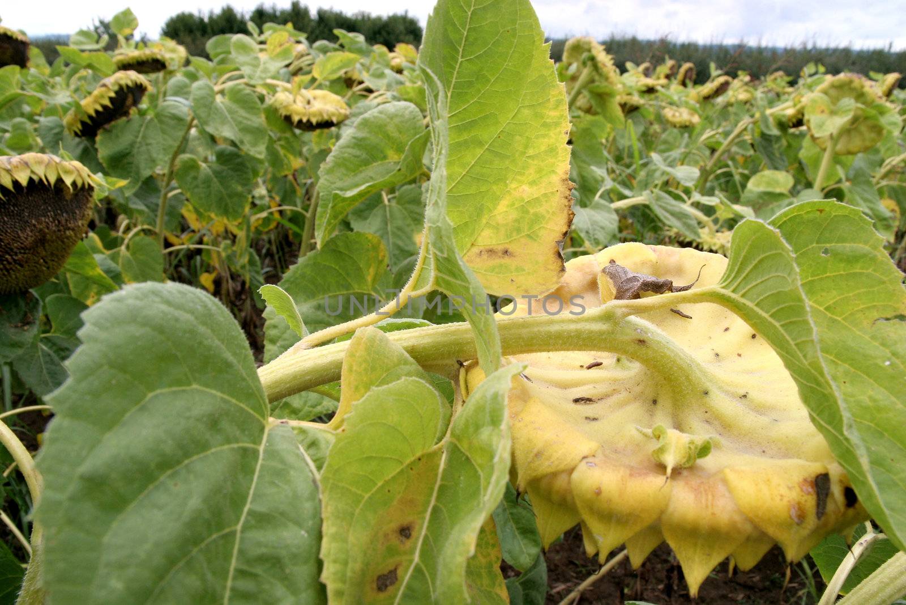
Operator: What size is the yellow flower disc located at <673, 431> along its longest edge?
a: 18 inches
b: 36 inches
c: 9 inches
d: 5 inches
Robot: c
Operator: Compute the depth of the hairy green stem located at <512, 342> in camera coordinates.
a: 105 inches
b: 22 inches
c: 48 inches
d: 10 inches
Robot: b
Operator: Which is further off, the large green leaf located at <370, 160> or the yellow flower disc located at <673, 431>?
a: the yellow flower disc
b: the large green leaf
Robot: b
